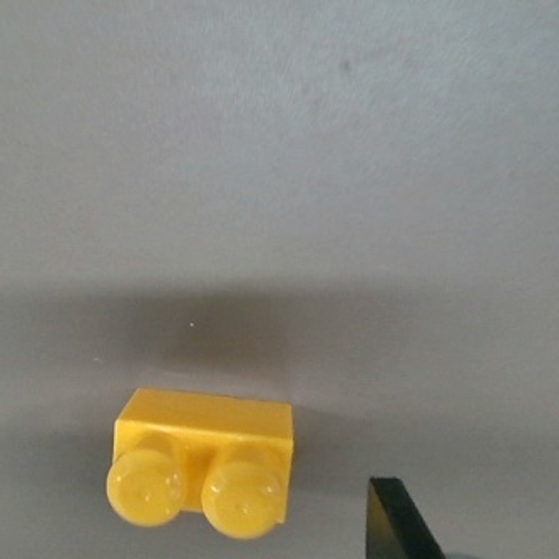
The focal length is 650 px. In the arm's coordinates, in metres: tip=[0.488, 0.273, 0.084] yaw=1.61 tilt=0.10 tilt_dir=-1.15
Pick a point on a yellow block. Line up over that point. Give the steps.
Yellow block: pixel (211, 454)
Spot straight below the gripper: (214, 376)
Offset right in the picture ≈ 0.002 m
Offset up in the picture ≈ -0.015 m
Picture right, in the arm's axes = (cos(yaw), sin(yaw)) = (cos(1.61), sin(1.61)) = (-0.039, 0.999)
Picture up, in the arm's axes = (-sin(yaw), cos(yaw)) = (-0.999, -0.039)
Move = offset right × picture right + offset up × picture up = 0.002 × (-0.039, 0.999) + (-0.015) × (-0.999, -0.039) = (0.015, 0.003) m
New position = tip + move = (0.488, 0.273) + (0.015, 0.003) = (0.503, 0.276) m
Length of the move = √(0.015² + 0.003²) = 0.015 m
Lined up already (within 0.02 m)? 0.015 < 0.02, so yes
